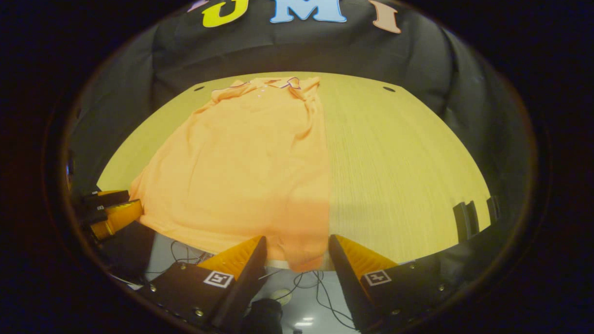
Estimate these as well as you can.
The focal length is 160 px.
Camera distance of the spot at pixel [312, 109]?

31 cm.

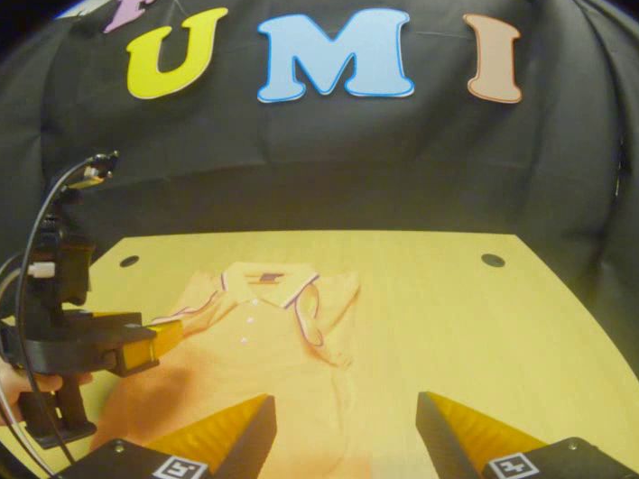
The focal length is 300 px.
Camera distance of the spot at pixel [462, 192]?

63 cm.

